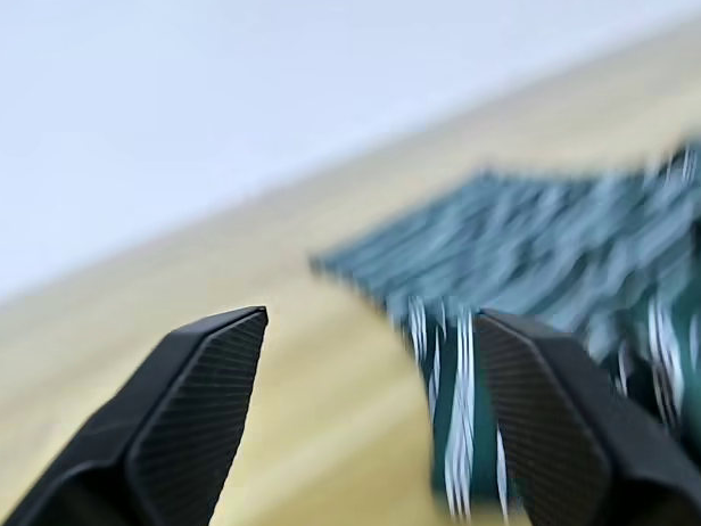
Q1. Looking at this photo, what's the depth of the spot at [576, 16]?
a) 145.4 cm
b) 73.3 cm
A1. b)

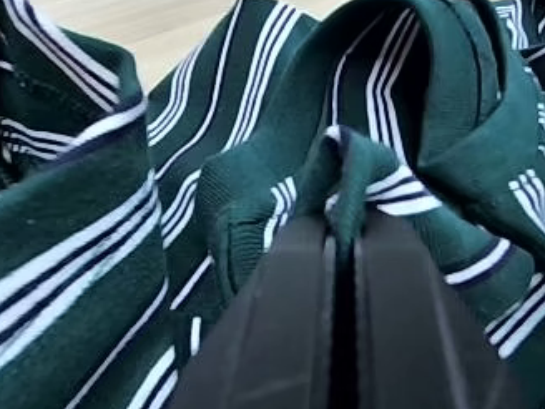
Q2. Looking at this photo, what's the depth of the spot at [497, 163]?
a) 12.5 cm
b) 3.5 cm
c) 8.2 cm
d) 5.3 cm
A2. a)

